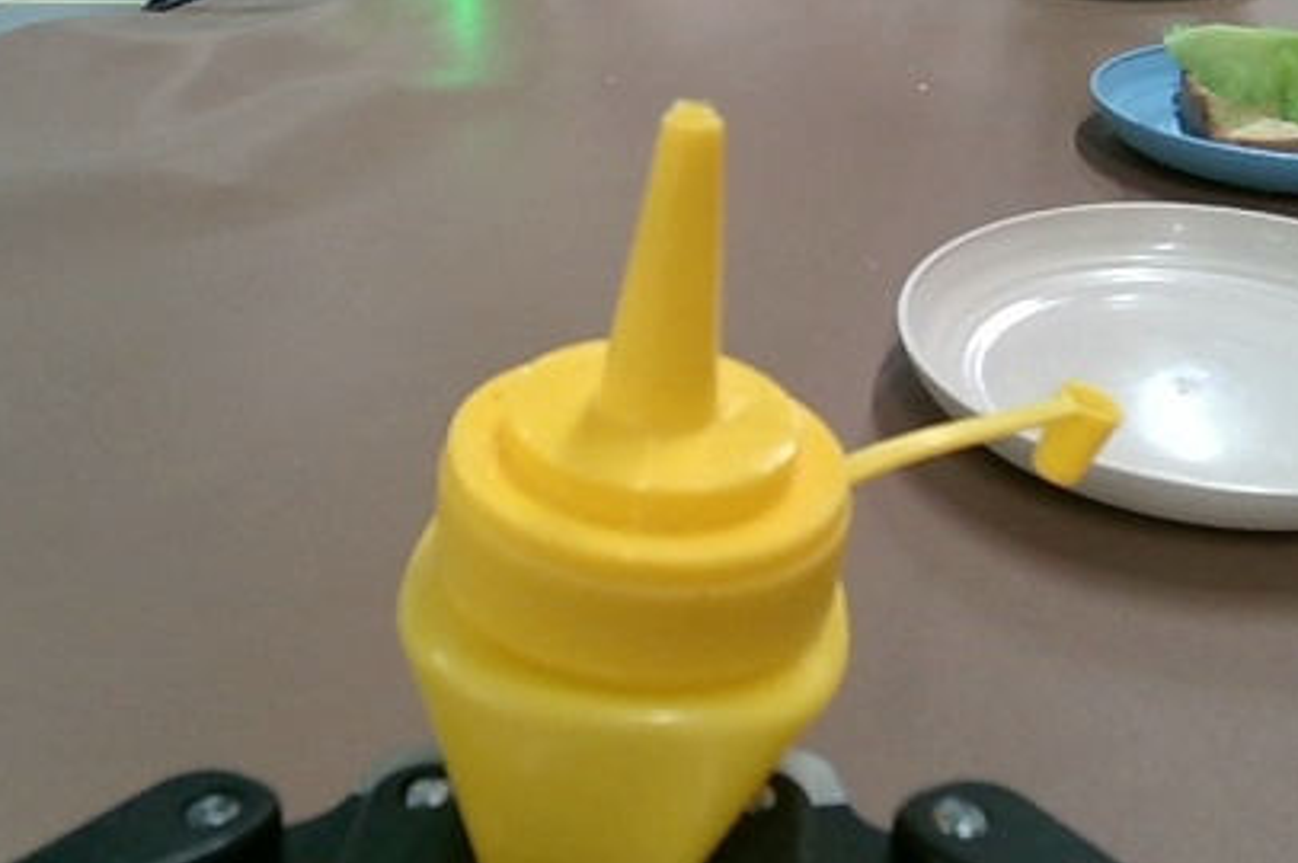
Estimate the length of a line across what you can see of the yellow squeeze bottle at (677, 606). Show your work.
Real size ≈ 3.9 cm
Edges: (449, 439), (820, 711)
Size in pixels = √((820 - 449)² + (711 - 439)²) = 460 px
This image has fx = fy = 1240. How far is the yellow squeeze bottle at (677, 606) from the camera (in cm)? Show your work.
Depth = focal length · real size / size in pixels = 1240 · 3.9 / 460 = 10.5 cm
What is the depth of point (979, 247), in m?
0.476
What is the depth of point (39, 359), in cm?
46.8
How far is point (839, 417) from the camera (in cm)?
41.1
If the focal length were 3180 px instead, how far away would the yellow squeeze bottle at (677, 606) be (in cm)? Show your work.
Depth = focal length · real size / size in pixels = 3180 · 3.9 / 460 = 27.0 cm
